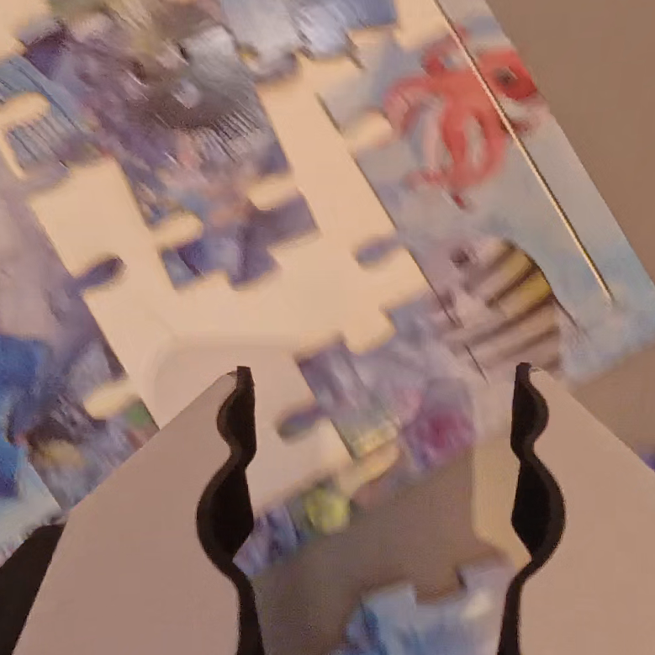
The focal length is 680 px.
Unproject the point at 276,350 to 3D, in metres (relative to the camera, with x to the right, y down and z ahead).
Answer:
(-0.014, 0.009, 0.207)

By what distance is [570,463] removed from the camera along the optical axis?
98 millimetres

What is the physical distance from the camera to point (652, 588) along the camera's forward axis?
0.074 metres

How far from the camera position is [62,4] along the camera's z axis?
0.762ft

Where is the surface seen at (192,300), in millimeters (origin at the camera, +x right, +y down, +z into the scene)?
(-39, -5, 211)

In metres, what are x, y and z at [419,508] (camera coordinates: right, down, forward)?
(0.028, 0.056, 0.195)

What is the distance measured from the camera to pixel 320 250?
0.213 metres

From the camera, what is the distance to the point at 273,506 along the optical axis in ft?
0.644

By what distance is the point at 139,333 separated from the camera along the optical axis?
0.685ft

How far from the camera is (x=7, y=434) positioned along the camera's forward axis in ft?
0.665

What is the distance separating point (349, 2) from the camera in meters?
0.231

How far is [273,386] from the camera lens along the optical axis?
20.4 cm
